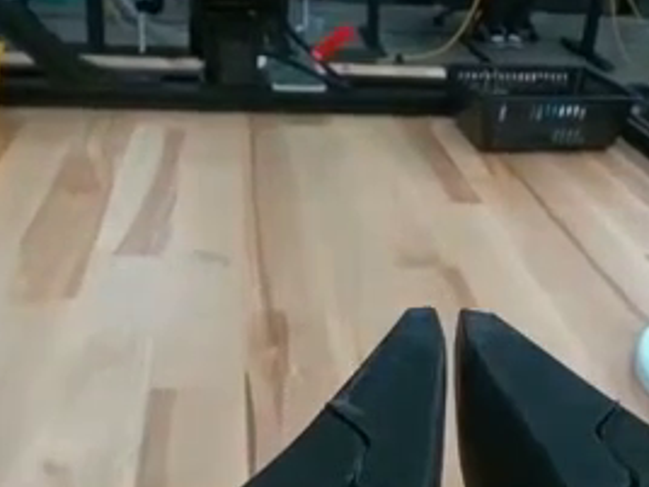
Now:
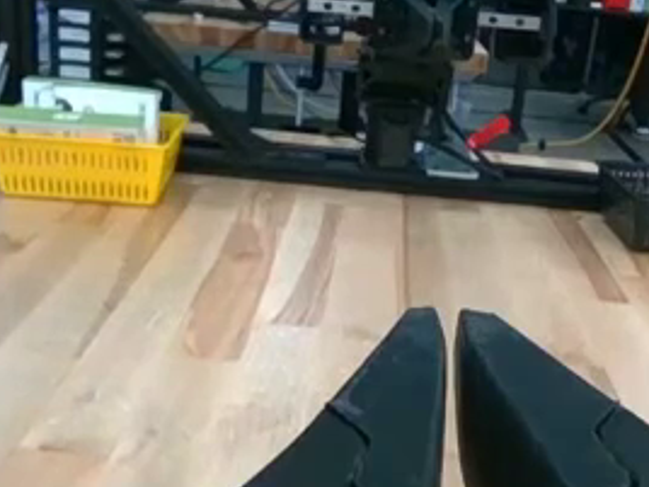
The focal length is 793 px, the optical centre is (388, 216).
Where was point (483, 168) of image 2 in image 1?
[330, 80]
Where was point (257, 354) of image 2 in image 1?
[97, 290]
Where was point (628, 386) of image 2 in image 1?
[482, 284]
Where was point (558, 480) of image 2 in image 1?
on the gripper
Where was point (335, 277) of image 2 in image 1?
[179, 203]
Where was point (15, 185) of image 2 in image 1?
out of view
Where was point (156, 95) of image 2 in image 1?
out of view
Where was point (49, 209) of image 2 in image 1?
out of view
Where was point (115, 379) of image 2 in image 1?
out of view
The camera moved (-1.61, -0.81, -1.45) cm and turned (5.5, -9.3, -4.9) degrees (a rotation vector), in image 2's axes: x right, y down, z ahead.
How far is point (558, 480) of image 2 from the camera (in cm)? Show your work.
Same point in image 1: it moves with the camera, so can't triangulate
Depth by eye ~ 6.5 cm
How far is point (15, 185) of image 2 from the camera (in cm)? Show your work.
Same point in image 1: out of view, so can't triangulate
Depth by eye ~ 64.4 cm
